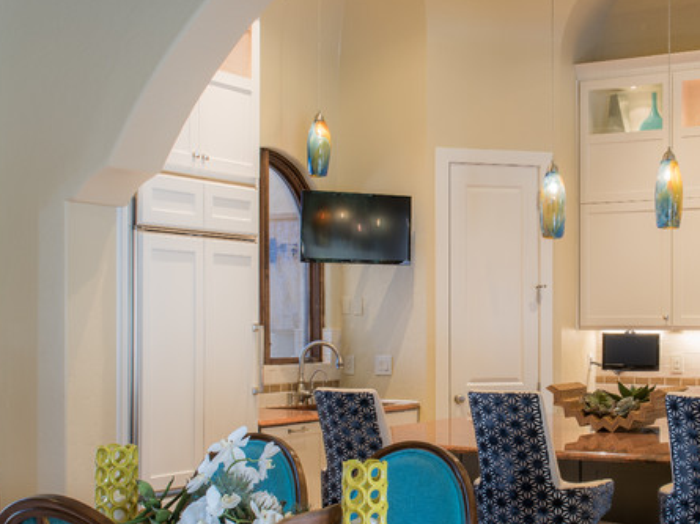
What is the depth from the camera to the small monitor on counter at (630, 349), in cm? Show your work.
Opposite edges: (602, 351), (659, 352)
True size parallel to the image plane ≈ 35.6 cm
Apparent size = √((659 - 602)² + (352 - 351)²) = 57 px
Focal length ≈ 1230 px
Distance from the camera = focal length · true size / apparent size = 1230 · 35.6 / 57 = 768.2 cm
